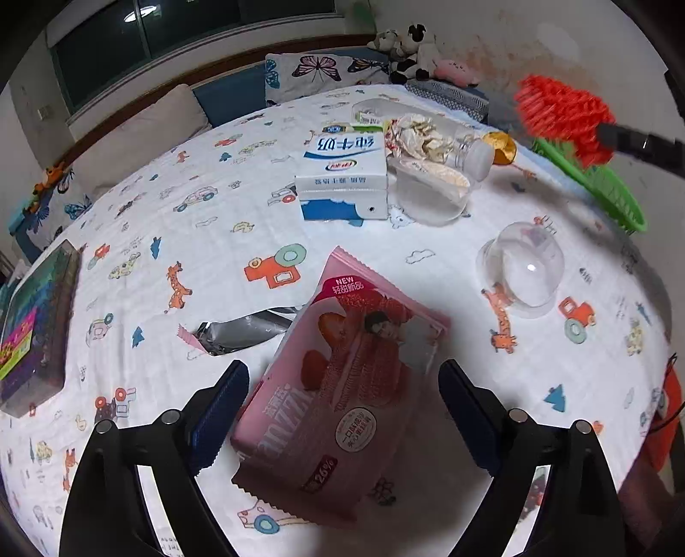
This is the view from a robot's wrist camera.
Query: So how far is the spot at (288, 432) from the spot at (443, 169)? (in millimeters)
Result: 204 millimeters
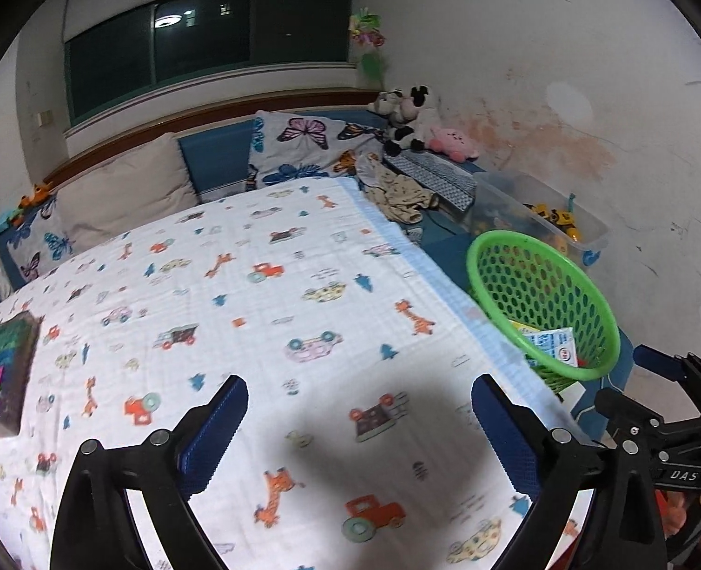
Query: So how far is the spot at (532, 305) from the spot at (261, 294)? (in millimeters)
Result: 461 millimeters
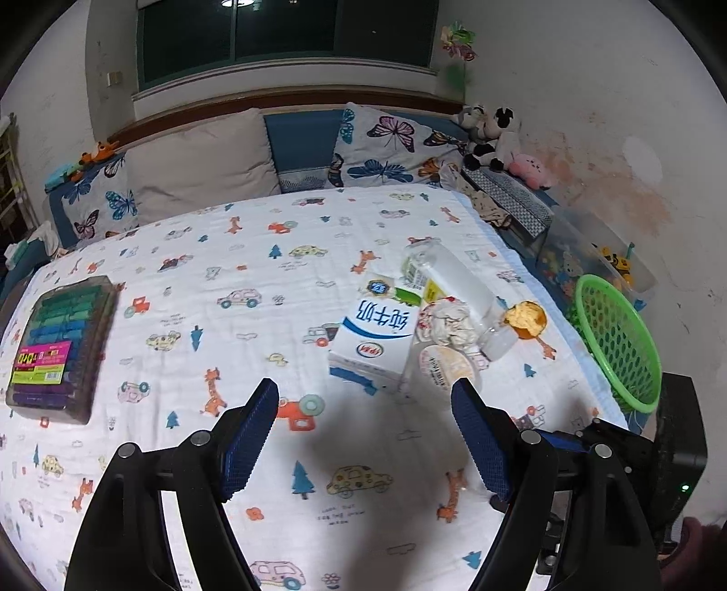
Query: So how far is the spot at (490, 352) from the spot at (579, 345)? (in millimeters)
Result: 167 millimeters
